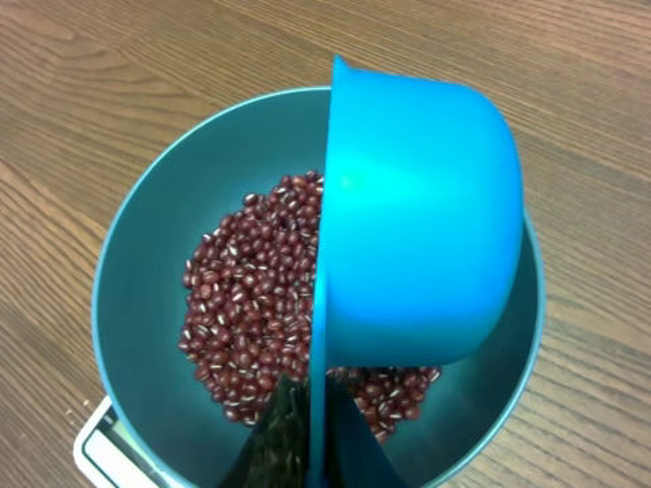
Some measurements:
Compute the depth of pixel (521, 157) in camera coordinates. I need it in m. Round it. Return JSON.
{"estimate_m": 0.29}
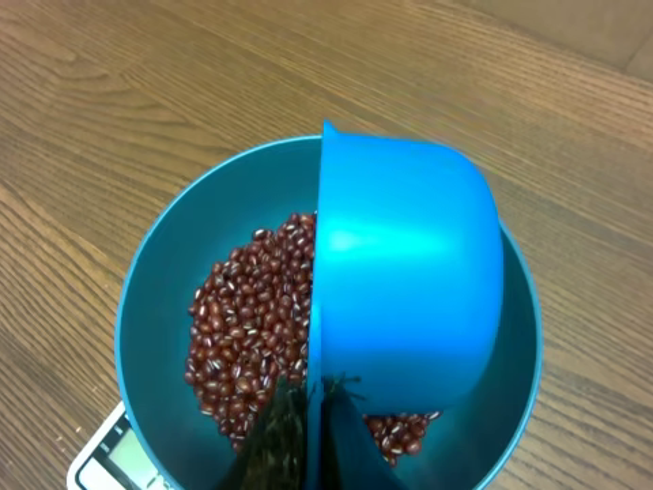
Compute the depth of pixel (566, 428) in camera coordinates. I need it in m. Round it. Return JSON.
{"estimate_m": 0.25}
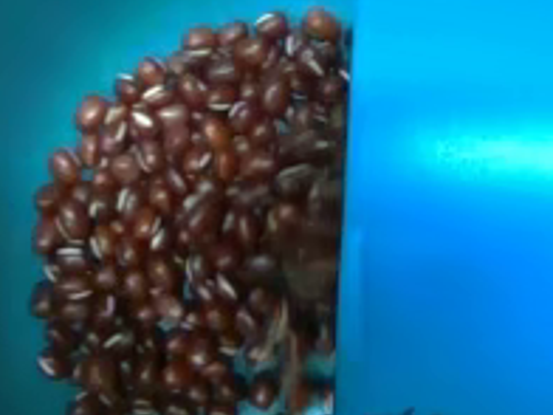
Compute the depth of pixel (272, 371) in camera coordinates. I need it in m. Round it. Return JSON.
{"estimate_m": 0.19}
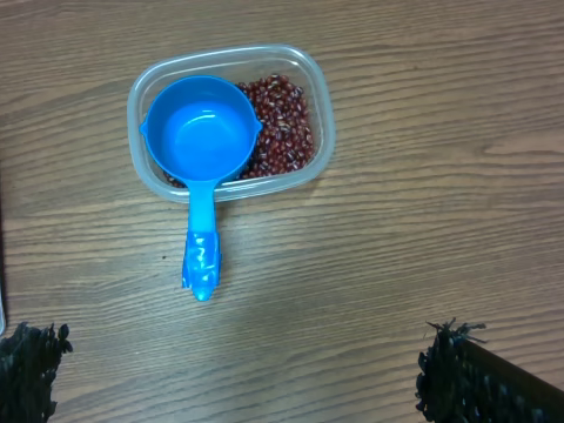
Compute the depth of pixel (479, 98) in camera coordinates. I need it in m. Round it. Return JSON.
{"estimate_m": 0.40}
